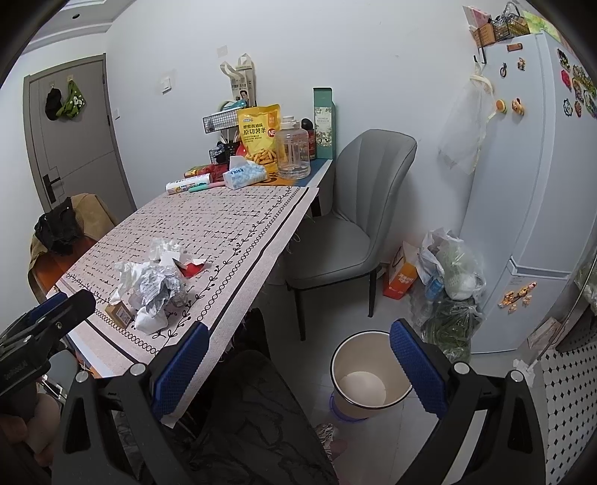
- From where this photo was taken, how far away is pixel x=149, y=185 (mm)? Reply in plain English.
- About 1586 mm.
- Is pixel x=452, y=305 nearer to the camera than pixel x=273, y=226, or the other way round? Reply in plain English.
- Pixel x=273, y=226 is closest.
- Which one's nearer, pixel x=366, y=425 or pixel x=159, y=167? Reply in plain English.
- Closer: pixel x=366, y=425
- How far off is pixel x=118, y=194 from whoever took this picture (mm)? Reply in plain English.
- Maybe 1581 mm.
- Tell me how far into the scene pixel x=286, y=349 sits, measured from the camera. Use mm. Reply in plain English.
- Estimated at 1058 mm.
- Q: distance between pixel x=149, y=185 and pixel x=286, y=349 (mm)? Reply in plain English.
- Close to 1692 mm.
